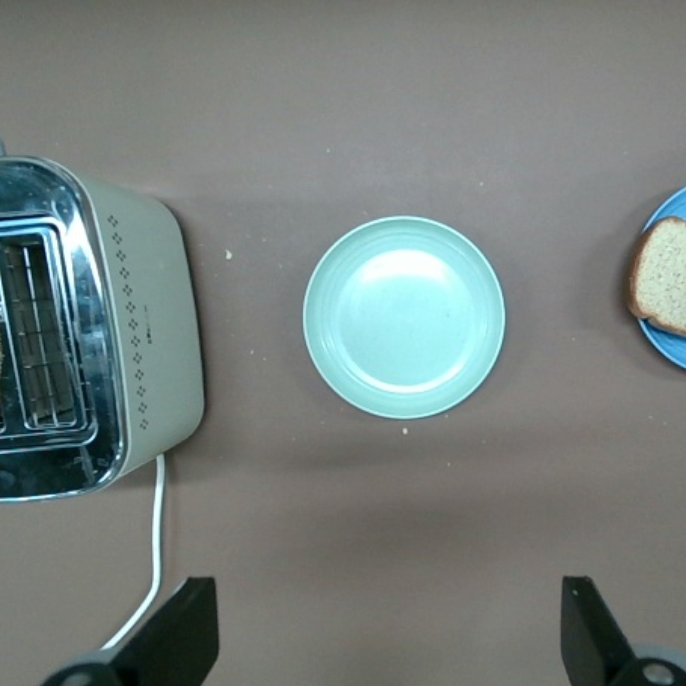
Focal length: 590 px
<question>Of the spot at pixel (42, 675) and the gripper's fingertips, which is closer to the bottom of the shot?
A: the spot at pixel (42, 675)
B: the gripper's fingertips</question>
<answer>A</answer>
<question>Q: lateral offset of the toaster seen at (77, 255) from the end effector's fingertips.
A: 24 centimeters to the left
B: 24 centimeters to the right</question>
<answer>A</answer>
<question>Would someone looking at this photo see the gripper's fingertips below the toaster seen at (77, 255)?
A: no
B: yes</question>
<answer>B</answer>
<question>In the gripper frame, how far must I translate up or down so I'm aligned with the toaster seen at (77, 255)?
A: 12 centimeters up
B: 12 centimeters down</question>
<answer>A</answer>
